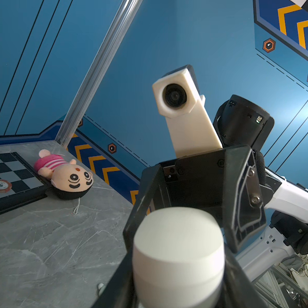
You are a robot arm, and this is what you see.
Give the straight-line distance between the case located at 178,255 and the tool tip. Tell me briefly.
Roughly 1.2 inches.

